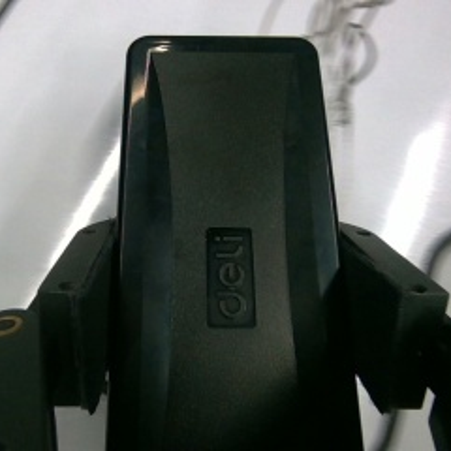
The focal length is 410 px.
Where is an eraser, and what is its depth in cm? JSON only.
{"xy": [224, 233], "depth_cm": 8.0}
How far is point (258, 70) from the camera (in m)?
0.091
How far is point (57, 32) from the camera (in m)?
0.143
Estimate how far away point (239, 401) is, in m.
0.070
